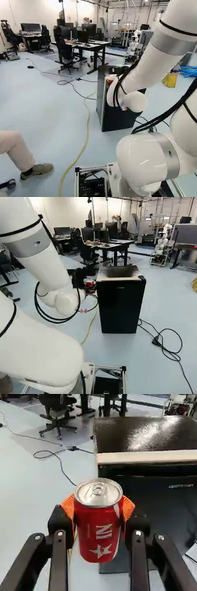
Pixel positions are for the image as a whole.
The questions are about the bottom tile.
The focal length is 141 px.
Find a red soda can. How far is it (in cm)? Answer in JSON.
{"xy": [98, 532], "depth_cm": 16.3}
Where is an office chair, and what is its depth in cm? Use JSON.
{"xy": [55, 400], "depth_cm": 192.2}
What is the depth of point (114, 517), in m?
0.160
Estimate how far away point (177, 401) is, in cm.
262.1
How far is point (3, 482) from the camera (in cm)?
146.4
